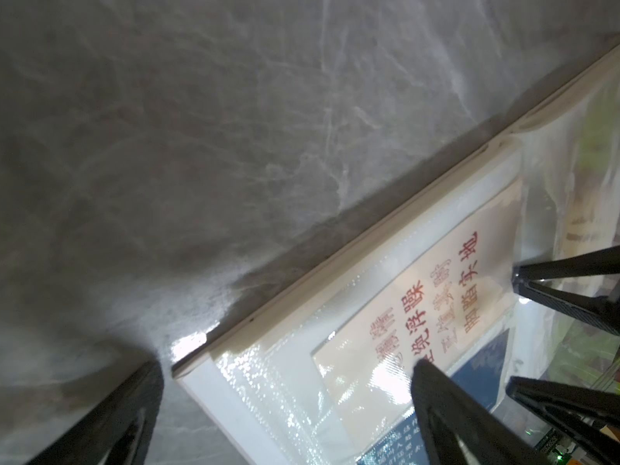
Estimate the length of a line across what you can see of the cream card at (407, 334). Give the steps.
True size ≈ 15.4 cm
Edges: (336, 404), (517, 226)
Size in pixels = √((517 − 336)² + (404 − 226)²) = 254 px
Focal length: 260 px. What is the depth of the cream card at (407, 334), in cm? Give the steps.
Depth = focal length × true size ÷ size in pixels = 260 × 15.4 ÷ 254 = 15.8 cm
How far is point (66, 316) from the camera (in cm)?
7.8
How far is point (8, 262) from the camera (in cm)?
6.9
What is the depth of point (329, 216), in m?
0.111
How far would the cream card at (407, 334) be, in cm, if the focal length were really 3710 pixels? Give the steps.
Depth = focal length × true size ÷ size in pixels = 3710 × 15.4 ÷ 254 = 224.9 cm
